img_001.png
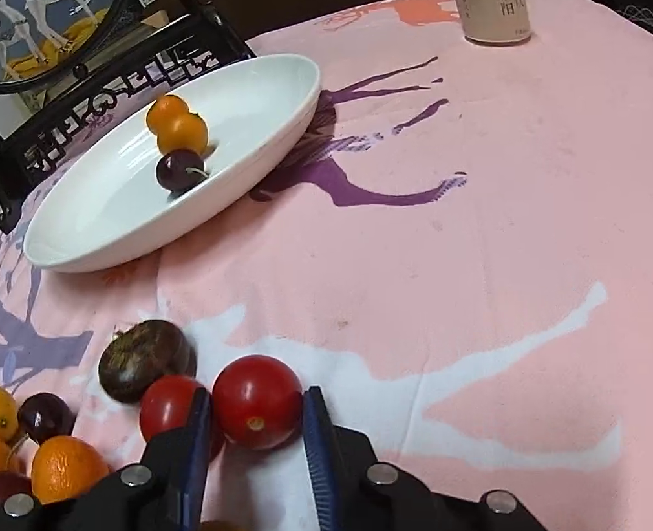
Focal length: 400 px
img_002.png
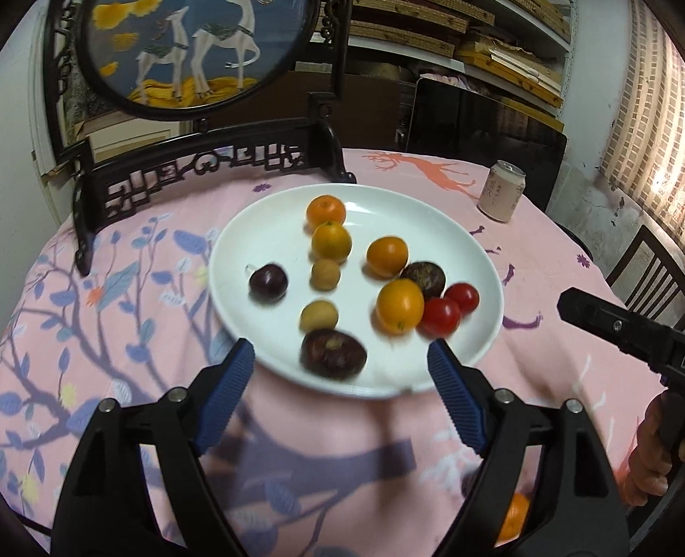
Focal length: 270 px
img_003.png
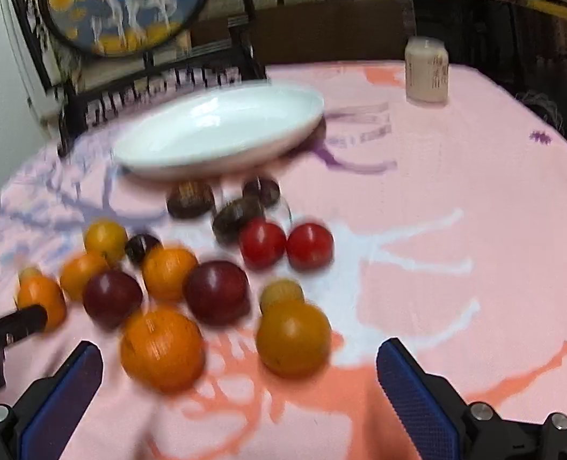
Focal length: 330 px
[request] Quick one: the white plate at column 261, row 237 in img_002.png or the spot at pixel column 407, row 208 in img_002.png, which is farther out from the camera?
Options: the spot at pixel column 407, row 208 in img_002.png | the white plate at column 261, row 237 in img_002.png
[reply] the spot at pixel column 407, row 208 in img_002.png
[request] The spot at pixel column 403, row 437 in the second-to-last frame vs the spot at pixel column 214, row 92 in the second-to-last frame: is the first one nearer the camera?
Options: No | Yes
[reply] Yes
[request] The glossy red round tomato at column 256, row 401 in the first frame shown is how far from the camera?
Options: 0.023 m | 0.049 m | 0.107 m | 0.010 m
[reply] 0.107 m
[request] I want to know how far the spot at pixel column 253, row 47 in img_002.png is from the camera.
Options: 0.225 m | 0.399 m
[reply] 0.225 m
